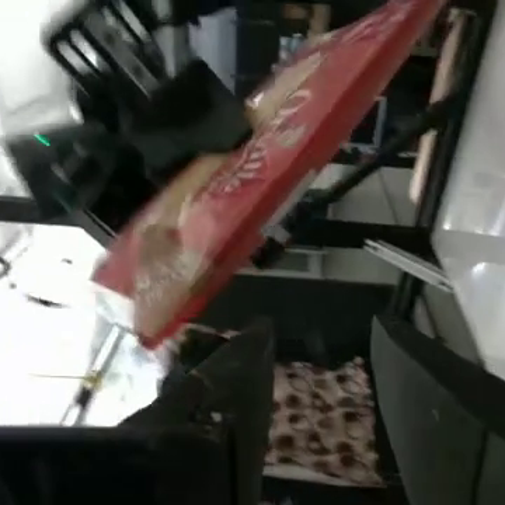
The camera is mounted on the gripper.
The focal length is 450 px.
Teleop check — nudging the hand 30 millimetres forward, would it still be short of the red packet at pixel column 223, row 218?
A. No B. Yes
B. Yes
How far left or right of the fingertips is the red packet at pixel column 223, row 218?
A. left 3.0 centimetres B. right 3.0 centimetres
A. left 3.0 centimetres
